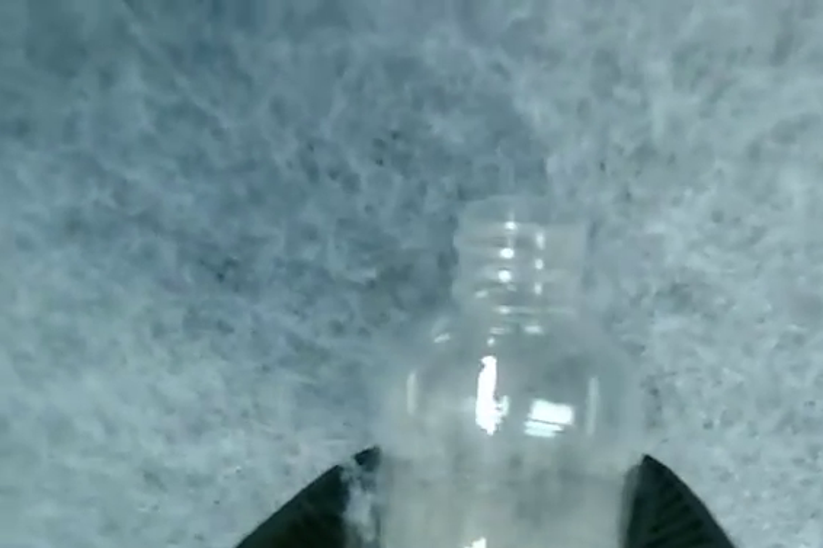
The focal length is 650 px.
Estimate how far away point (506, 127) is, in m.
0.101
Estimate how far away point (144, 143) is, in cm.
10.7
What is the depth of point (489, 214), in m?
0.107
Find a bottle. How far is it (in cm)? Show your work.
Location: (508, 429)
Opposite edges: (381, 446), (637, 446)
Apparent size = 637 − 381 = 256 px
Real size ≈ 4.8 cm
Distance from the camera = focal length × real size / apparent size = 650 × 4.8 / 256 = 12.2 cm
